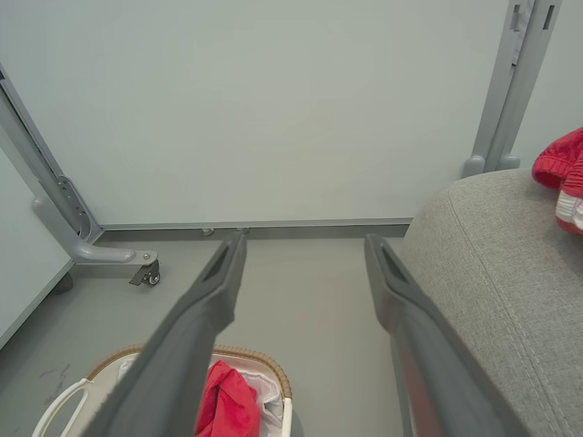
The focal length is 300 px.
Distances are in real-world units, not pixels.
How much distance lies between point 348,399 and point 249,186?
0.477m

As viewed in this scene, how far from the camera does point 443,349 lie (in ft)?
0.214

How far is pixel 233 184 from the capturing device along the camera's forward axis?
711 millimetres

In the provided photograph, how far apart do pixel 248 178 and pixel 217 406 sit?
1.522ft

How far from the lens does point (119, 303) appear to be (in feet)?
2.303

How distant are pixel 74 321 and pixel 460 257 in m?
0.794

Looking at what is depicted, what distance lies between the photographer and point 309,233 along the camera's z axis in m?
0.825

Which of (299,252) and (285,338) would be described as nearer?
(285,338)

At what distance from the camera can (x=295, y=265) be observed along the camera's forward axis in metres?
0.736

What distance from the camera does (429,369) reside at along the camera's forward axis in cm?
6.2

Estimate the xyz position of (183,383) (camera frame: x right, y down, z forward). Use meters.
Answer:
(-0.023, 0.035, 0.063)

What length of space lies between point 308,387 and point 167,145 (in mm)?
568

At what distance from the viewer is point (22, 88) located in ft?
1.993

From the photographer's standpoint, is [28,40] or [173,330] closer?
[173,330]

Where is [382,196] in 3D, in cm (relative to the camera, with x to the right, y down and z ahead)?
(21.2, -5.1, 69.0)

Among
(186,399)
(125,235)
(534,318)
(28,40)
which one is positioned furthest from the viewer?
(125,235)

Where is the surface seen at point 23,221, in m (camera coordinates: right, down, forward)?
(-0.553, 0.007, 0.601)

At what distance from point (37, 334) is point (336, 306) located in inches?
26.60

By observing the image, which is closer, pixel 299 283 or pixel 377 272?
pixel 377 272

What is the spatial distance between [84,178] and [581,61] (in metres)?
1.067

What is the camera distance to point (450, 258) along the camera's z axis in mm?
300

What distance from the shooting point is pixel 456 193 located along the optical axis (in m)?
0.356

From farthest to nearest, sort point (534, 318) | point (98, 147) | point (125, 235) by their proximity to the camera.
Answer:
point (125, 235) > point (98, 147) > point (534, 318)
